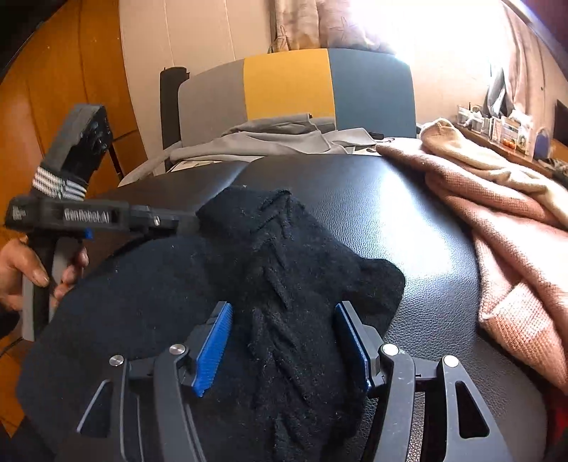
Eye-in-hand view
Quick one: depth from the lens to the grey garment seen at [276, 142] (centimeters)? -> 74.3 cm.
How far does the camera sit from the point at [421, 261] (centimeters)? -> 17.5 cm.
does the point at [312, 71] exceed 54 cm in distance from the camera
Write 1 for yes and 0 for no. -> 1
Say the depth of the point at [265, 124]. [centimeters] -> 76.9 cm.
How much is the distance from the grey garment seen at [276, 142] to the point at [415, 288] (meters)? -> 0.736 m.
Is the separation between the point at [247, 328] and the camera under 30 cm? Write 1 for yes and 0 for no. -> 1
